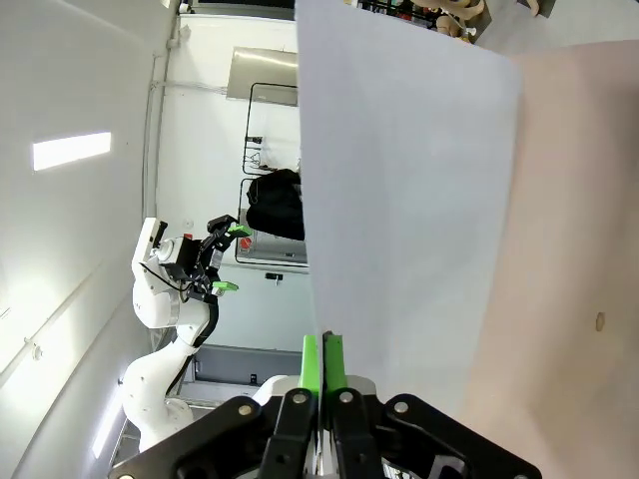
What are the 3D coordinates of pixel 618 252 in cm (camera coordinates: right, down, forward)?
(21.9, 0.1, 19.5)

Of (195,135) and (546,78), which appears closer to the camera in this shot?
(546,78)

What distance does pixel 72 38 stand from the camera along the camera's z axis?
1901 mm

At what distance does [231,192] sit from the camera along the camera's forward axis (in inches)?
147.22

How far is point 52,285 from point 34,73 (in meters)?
1.55

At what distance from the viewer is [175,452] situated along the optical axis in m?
0.08

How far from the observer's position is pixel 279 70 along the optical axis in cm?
332.4

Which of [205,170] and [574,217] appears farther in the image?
[205,170]

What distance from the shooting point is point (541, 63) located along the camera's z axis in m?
0.29

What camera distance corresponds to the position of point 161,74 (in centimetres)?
326.7

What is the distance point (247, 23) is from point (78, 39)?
1.75 metres

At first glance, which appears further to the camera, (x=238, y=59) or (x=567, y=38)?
(x=238, y=59)

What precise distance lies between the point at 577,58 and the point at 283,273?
11.528ft

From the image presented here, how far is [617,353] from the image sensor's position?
0.601 ft

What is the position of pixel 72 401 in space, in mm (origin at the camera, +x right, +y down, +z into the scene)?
(-2088, 1302, 2482)

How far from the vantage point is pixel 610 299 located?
199 millimetres

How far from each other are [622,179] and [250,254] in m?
3.39

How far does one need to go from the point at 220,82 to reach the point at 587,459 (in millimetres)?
3862

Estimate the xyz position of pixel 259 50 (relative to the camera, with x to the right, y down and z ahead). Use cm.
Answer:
(-53.9, -201.6, 324.1)

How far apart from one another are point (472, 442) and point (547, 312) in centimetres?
25.7

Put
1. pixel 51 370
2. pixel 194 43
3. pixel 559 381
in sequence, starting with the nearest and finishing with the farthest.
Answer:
1. pixel 559 381
2. pixel 51 370
3. pixel 194 43

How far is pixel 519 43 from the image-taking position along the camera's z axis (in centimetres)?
134.0

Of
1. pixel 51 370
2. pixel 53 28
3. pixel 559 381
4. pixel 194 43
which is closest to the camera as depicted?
pixel 559 381
